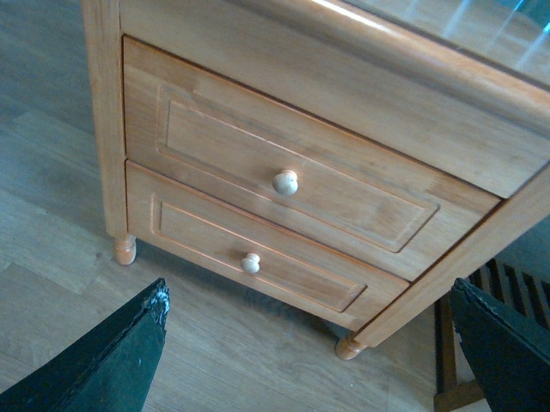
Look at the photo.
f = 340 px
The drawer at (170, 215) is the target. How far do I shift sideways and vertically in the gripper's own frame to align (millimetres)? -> left: 147 mm / down: 161 mm
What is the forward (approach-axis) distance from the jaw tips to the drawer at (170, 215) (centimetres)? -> 31.0 cm
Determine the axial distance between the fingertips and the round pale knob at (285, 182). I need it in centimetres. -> 22.6 cm
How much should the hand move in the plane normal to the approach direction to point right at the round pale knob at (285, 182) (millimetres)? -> right: 1 mm / down: 74 mm
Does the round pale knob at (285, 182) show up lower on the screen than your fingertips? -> no
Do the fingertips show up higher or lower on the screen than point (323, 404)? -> higher
